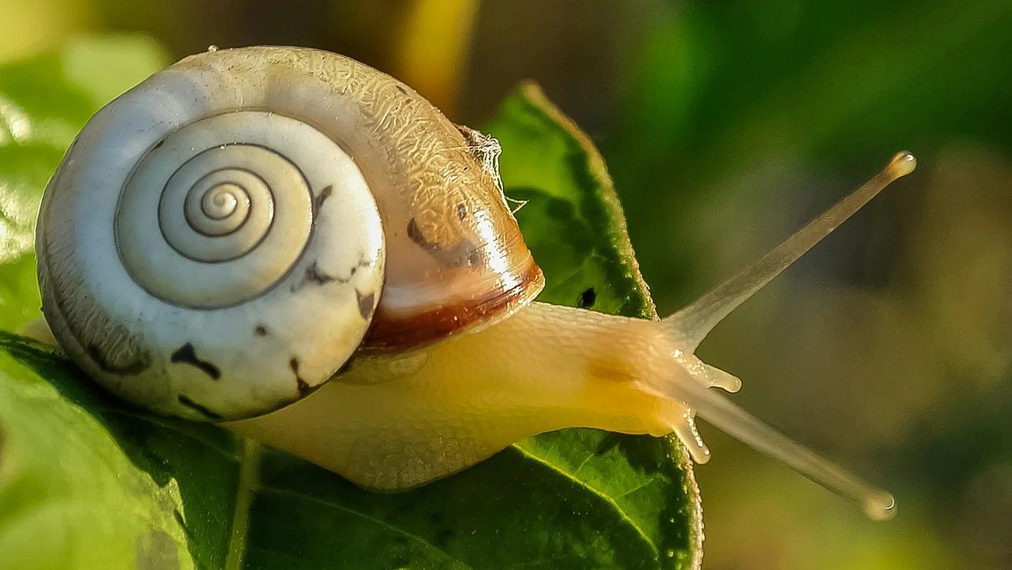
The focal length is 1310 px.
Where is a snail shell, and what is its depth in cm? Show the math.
Pixel: (271, 230)
Edges: (40, 262), (502, 198)
Apparent size = √((502 - 40)² + (262 - 198)²) = 466 px
Real size ≈ 1.4 cm
Distance = focal length · real size / apparent size = 1310 · 1.4 / 466 = 3.9 cm
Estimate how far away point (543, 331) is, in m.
0.043
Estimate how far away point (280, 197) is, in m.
0.038
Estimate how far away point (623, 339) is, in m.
0.043
